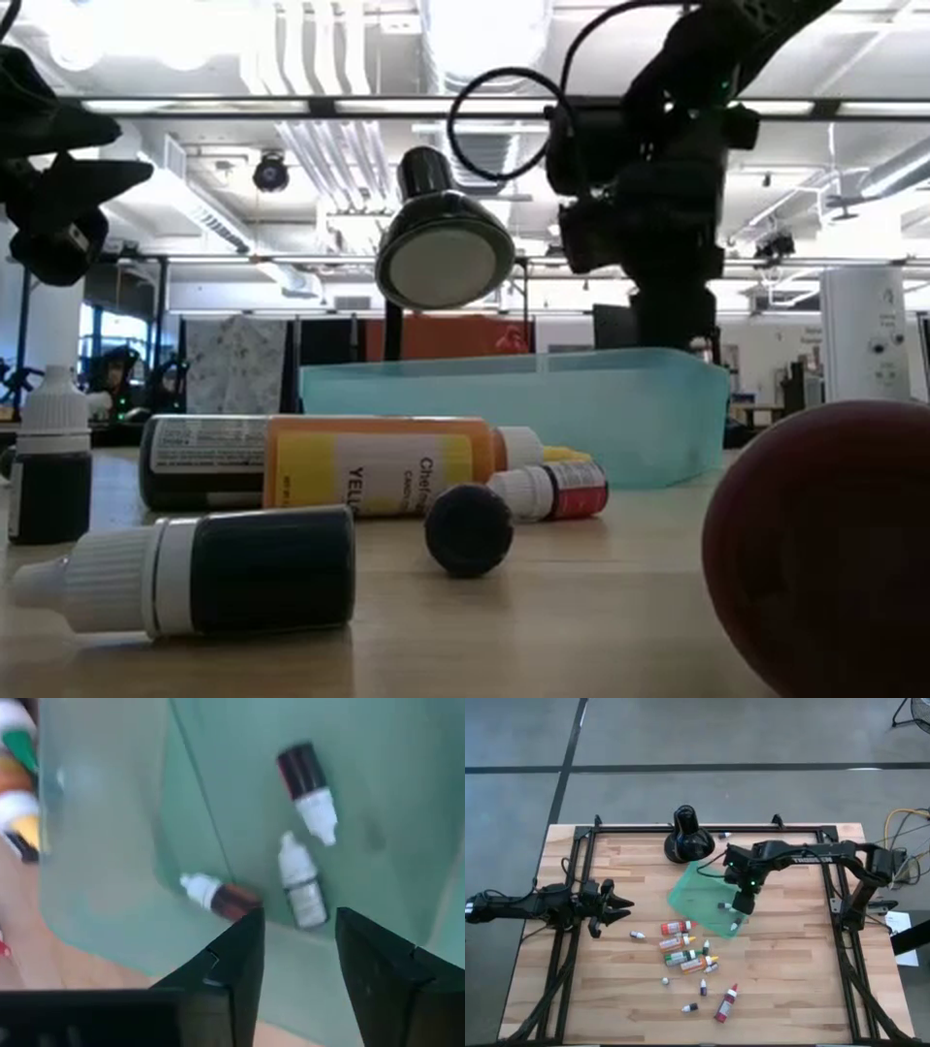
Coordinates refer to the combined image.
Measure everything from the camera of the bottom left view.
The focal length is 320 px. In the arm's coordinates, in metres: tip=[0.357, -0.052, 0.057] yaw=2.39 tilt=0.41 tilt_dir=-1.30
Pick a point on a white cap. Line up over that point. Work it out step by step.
White cap: pixel (201, 888)
Spot straight below the gripper: (338, 890)
Error right in the picture ≈ -0.078 m
Error up in the picture ≈ -0.002 m
Picture right, in the arm's axes = (cos(yaw), sin(yaw)) = (cos(2.39), sin(2.39)) = (-0.731, 0.683)
Picture up, in the arm's axes = (-sin(yaw), cos(yaw)) = (-0.683, -0.731)
Move = error right × picture right + error up × picture up = -0.078 × (-0.731, 0.683) + (-0.002) × (-0.683, -0.731) = (0.058, -0.052) m
New position = tip + move = (0.357, -0.052) + (0.058, -0.052) = (0.415, -0.104) m
Length of the move = √(0.058² + (-0.052)²) = 0.078 m
Lined up to begin with (within 0.02 m)? 0.078 ≥ 0.02, so no
